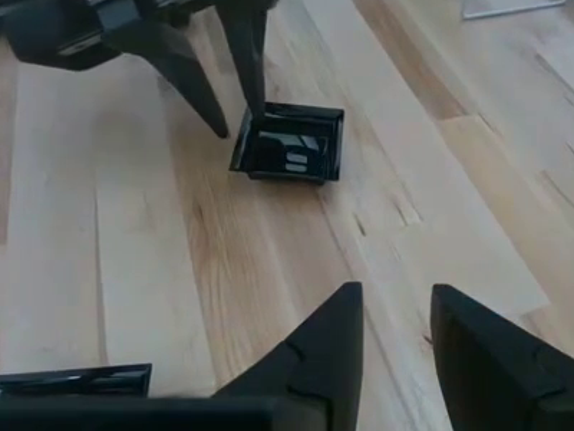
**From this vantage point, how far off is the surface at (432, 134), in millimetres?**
about 312 millimetres

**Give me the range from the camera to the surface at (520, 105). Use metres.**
about 0.331 metres

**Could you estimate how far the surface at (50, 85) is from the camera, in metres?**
about 0.341 metres

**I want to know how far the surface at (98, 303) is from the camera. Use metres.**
about 0.240 metres

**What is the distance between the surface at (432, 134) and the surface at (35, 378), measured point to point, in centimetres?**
about 25.9 centimetres

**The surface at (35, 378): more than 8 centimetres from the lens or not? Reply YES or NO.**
YES

